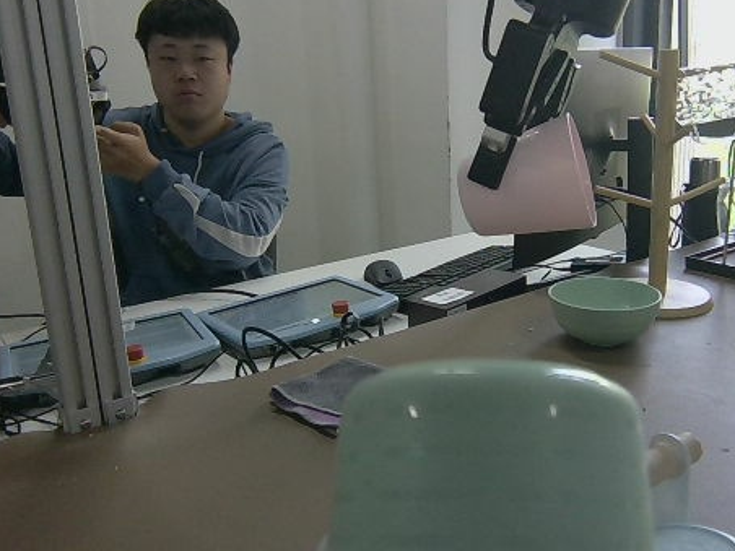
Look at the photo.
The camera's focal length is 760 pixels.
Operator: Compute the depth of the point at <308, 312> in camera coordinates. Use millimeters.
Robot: approx. 1295 mm
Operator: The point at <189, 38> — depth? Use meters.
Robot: approx. 1.504 m
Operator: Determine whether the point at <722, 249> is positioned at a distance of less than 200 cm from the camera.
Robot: yes
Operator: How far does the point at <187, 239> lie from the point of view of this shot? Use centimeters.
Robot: approx. 144.3 cm
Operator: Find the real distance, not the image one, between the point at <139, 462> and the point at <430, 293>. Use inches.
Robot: approx. 27.4 in
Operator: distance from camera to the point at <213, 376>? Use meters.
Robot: approx. 1.104 m
